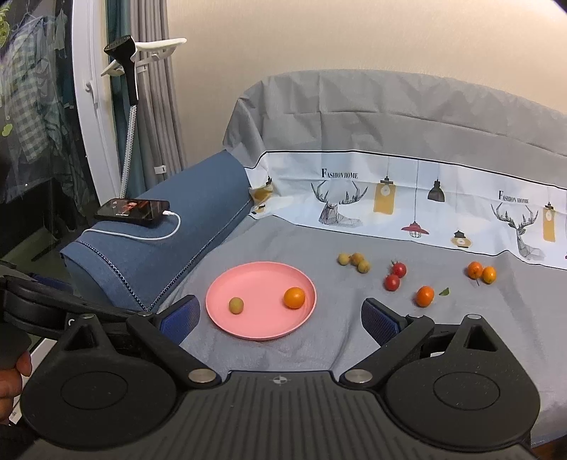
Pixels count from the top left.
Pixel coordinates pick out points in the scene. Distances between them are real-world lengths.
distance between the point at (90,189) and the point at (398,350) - 2.275 m.
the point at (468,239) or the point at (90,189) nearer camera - The point at (468,239).
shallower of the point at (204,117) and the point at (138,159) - The point at (138,159).
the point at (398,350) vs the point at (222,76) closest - The point at (398,350).
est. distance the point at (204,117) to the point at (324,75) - 0.601 m.
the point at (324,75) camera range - 0.723 m.
